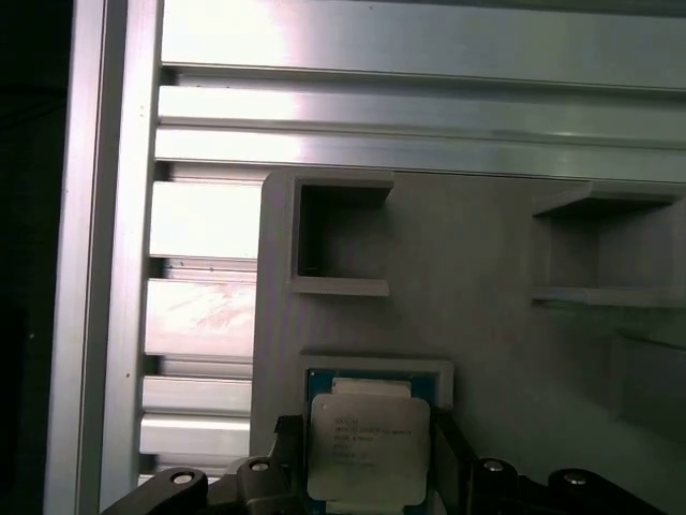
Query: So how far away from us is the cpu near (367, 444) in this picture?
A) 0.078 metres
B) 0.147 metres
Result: B) 0.147 metres
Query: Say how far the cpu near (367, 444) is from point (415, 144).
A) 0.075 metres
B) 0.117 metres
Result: B) 0.117 metres
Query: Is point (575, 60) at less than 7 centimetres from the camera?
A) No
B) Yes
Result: A) No
